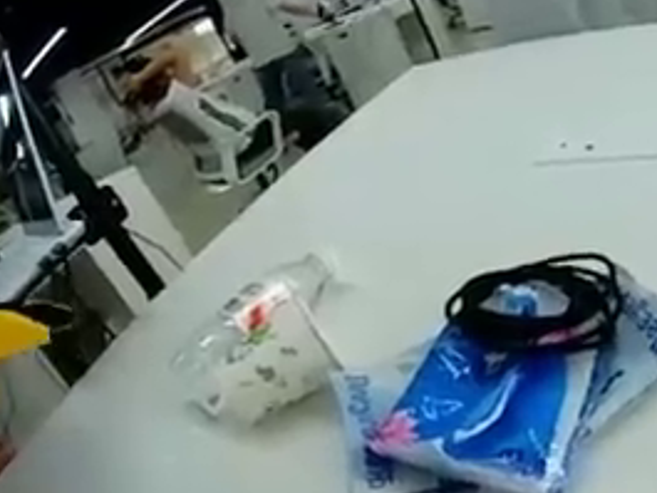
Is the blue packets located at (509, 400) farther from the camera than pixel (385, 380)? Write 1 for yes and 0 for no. 0
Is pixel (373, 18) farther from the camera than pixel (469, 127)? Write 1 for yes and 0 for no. 1
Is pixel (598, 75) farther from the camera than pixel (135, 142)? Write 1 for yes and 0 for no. 0
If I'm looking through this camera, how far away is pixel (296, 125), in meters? around 3.33 meters
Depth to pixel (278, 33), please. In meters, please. around 3.74 meters
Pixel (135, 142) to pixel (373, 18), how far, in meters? around 2.59 meters
